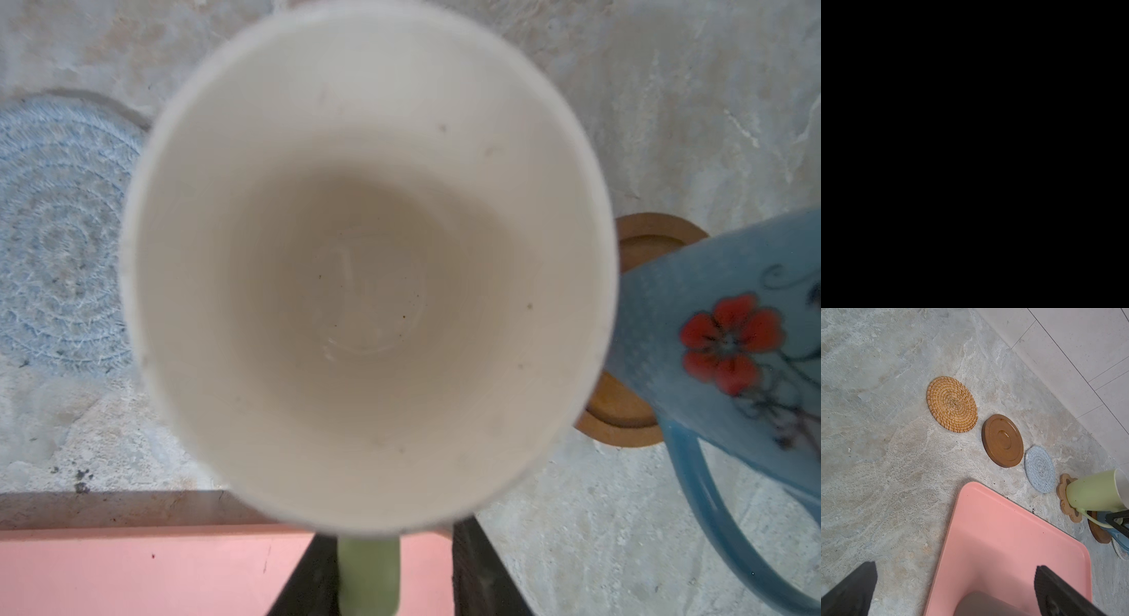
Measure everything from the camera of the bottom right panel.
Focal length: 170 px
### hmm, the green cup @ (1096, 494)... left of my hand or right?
Right

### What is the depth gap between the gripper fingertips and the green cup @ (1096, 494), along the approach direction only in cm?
Approximately 25.7 cm

